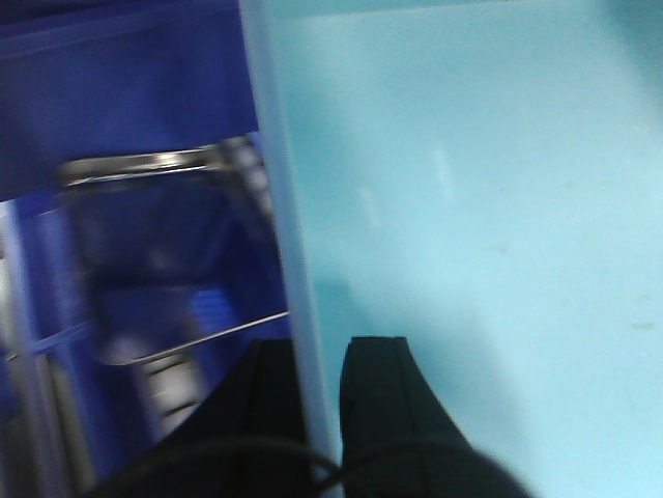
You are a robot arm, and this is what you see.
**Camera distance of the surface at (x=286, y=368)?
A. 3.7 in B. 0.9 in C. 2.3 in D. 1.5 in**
A

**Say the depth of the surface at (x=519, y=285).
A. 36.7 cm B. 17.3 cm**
B

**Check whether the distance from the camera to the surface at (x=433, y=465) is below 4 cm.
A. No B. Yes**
A

